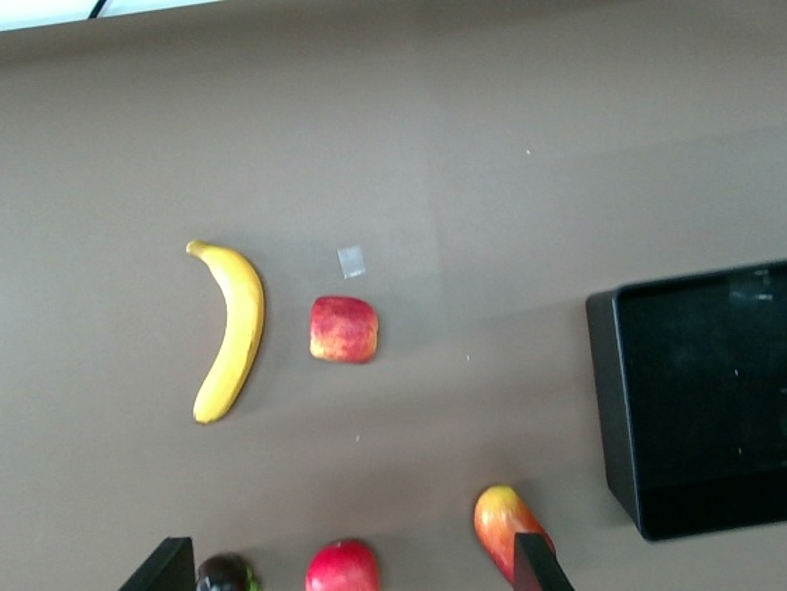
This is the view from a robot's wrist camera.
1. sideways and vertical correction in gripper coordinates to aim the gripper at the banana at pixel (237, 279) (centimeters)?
left: 14.7 cm, up: 9.2 cm
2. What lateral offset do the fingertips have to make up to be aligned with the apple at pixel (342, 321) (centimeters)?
left: 3.8 cm
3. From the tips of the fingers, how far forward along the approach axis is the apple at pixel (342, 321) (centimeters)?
36.4 cm
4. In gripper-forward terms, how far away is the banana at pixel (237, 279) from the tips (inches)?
15.5 in
